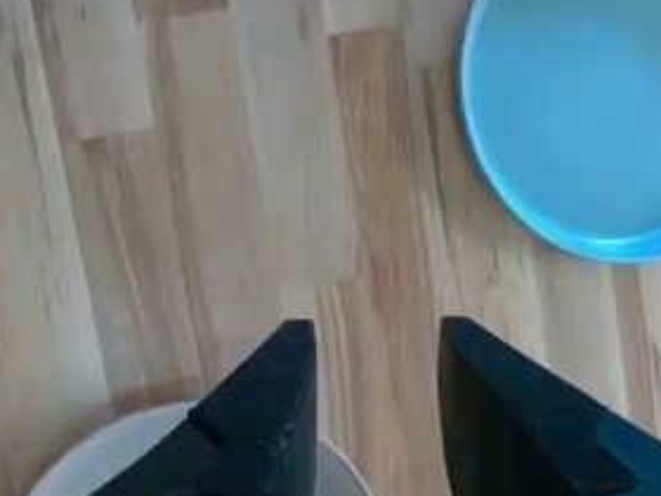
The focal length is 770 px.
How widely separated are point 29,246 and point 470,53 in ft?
0.761

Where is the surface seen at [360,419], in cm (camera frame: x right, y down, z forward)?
(1.5, 8.7, 39.3)

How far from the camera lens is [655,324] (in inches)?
16.77

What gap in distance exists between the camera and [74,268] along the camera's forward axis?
0.353m

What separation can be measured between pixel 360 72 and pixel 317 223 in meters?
0.077

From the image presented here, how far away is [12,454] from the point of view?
35.5 cm

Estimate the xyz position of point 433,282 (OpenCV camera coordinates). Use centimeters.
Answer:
(5.2, 1.7, 39.4)

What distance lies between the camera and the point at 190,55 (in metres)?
0.354

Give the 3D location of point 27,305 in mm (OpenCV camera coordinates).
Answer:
(-140, 27, 350)

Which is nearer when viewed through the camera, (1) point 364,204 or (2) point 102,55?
(2) point 102,55

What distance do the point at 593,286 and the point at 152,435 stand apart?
0.790 feet

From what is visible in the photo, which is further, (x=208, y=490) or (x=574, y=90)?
(x=574, y=90)

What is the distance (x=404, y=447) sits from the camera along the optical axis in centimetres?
40.0

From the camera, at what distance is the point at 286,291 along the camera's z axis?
1.237 ft

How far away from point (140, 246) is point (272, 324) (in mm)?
74

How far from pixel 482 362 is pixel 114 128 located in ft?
0.964

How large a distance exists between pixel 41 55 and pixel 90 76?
0.077ft

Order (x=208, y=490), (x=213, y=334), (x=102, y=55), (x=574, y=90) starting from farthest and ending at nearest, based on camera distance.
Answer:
(x=574, y=90) → (x=213, y=334) → (x=102, y=55) → (x=208, y=490)

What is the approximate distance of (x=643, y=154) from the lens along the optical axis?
1.347 feet

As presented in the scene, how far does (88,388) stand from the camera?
36.0cm

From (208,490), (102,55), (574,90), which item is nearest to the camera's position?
(208,490)

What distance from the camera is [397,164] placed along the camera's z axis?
38.3 centimetres
